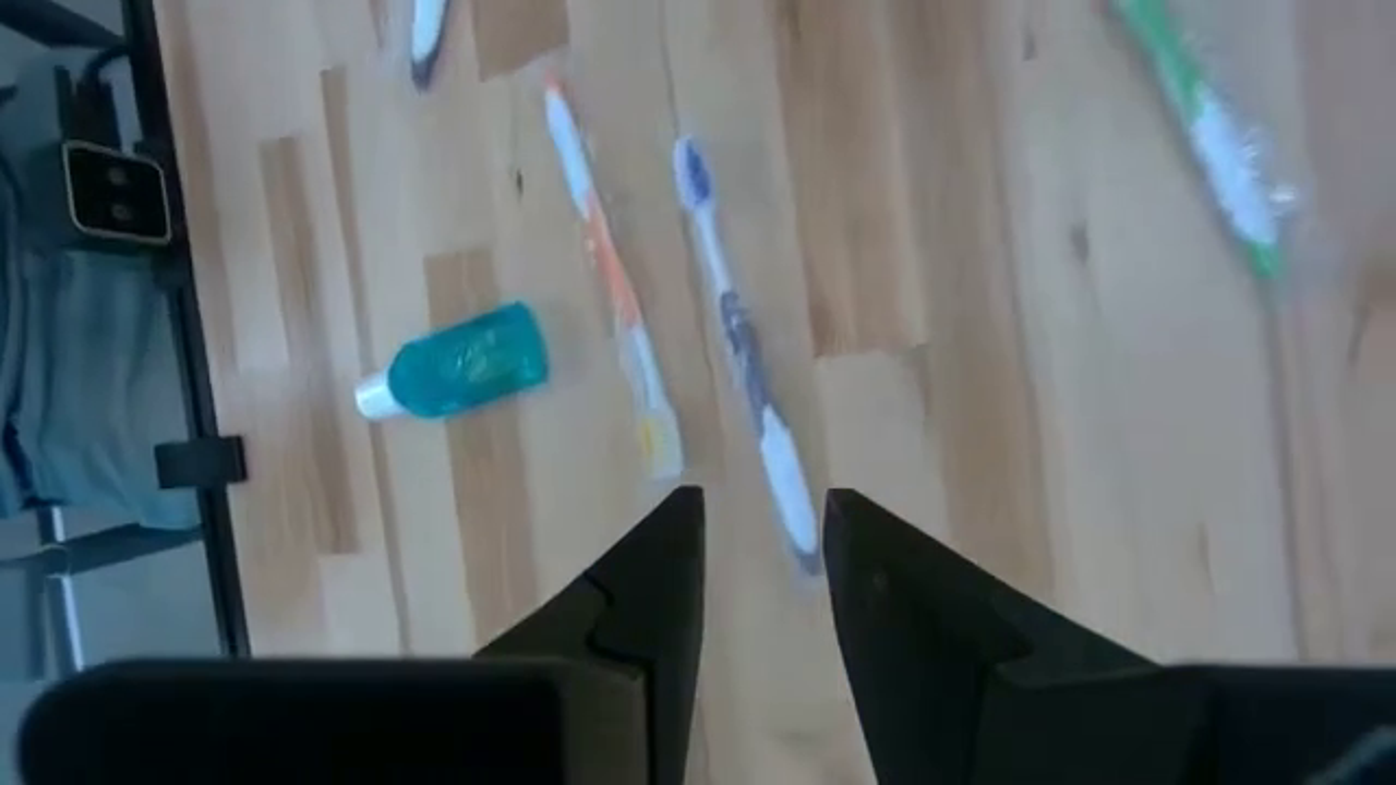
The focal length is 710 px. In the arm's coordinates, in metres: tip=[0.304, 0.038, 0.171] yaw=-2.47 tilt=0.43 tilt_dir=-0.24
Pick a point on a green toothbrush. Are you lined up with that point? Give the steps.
Green toothbrush: pixel (1200, 131)
Where the gripper would land: (847, 429)
Error right in the picture ~ 0.122 m
Error up in the picture ~ 0.107 m
Picture right, in the arm's axes = (cos(yaw), sin(yaw)) = (cos(-2.47), sin(-2.47)) = (-0.783, -0.622)
Picture up, in the arm's axes = (-sin(yaw), cos(yaw)) = (0.622, -0.783)
Move = error right * picture right + error up * picture up = 0.122 * (-0.783, -0.622) + 0.107 * (0.622, -0.783) = (-0.029, -0.160) m
Target = tip + move = (0.304, 0.038) + (-0.029, -0.160) = (0.275, -0.122) m
Length of the move = sqrt((-0.029)**2 + (-0.160)**2) = 0.163 m
Lined up (within 0.02 m)? 0.163 >= 0.02, so no
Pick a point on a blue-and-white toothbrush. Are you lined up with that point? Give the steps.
Blue-and-white toothbrush: pixel (742, 347)
Where the gripper would land: (847, 429)
Error right in the picture ~ -0.043 m
Error up in the picture ~ 0.033 m
Picture right, in the arm's axes = (cos(yaw), sin(yaw)) = (cos(-2.47), sin(-2.47)) = (-0.783, -0.622)
Picture up, in the arm's axes = (-sin(yaw), cos(yaw)) = (0.622, -0.783)
Move = error right * picture right + error up * picture up = -0.043 * (-0.783, -0.622) + 0.033 * (0.622, -0.783) = (0.054, 0.001) m
Target = tip + move = (0.304, 0.038) + (0.054, 0.001) = (0.358, 0.039) m
Length of the move = sqrt(0.054**2 + 0.001**2) = 0.054 m
Lined up (within 0.02 m)? 0.054 >= 0.02, so no
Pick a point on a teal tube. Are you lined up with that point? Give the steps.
Teal tube: pixel (454, 365)
Where the gripper would land: (847, 429)
Error right in the picture ~ -0.169 m
Error up in the picture ~ 0.026 m
Picture right, in the arm's axes = (cos(yaw), sin(yaw)) = (cos(-2.47), sin(-2.47)) = (-0.783, -0.622)
Picture up, in the arm's axes = (-sin(yaw), cos(yaw)) = (0.622, -0.783)
Move = error right * picture right + error up * picture up = -0.169 * (-0.783, -0.622) + 0.026 * (0.622, -0.783) = (0.148, 0.085) m
Target = tip + move = (0.304, 0.038) + (0.148, 0.085) = (0.452, 0.123) m
Length of the move = sqrt(0.148**2 + 0.085**2) = 0.171 m
Lined up (within 0.02 m)? 0.171 >= 0.02, so no
